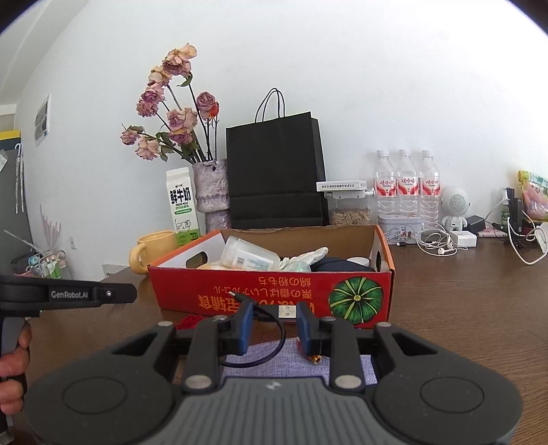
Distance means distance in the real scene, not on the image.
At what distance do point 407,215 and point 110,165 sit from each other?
122.3 centimetres

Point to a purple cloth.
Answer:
[298, 356]

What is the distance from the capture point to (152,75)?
0.528 metres

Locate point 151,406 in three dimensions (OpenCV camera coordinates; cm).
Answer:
(-2.7, 3.5, 4.3)

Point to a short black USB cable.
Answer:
(286,312)

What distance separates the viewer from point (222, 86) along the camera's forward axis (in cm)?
70.7

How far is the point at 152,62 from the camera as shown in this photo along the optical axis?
30.11 inches

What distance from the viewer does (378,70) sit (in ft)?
1.783

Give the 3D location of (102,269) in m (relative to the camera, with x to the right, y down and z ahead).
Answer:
(-0.992, 0.129, 1.223)

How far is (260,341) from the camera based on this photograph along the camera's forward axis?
268 mm

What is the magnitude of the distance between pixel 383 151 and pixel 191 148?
0.532 m

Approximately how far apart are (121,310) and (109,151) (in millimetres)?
986

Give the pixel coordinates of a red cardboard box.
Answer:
(274, 291)

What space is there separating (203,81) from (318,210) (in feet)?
1.990

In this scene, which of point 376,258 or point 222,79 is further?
point 222,79

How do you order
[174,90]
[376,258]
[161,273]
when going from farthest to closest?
1. [174,90]
2. [376,258]
3. [161,273]

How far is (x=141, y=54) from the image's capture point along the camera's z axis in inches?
30.22

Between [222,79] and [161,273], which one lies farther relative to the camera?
[222,79]

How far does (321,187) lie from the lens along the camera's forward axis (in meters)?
0.535

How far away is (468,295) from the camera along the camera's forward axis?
0.932ft
